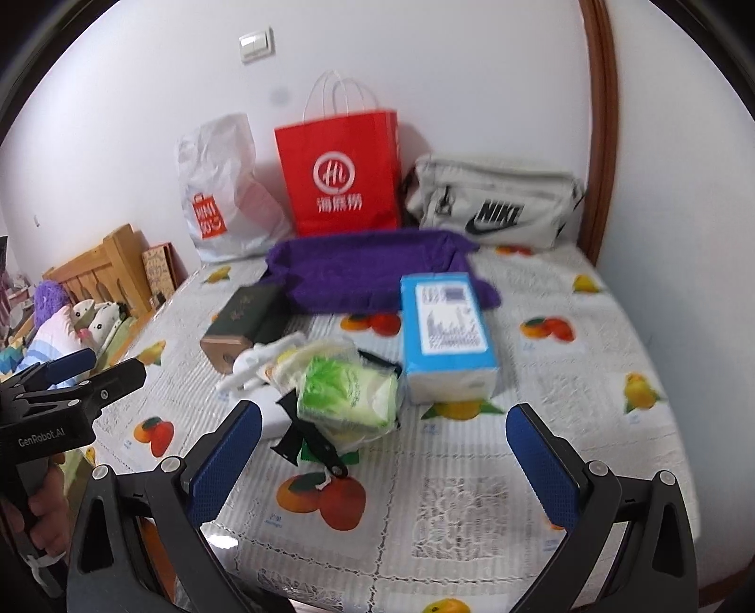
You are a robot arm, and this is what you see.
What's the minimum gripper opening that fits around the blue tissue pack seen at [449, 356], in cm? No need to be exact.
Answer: Around 9 centimeters
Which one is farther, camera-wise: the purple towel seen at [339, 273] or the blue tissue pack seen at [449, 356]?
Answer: The purple towel
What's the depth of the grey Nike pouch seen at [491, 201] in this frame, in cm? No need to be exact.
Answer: Around 49 centimeters
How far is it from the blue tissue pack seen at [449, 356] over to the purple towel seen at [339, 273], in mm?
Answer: Around 296 millimeters
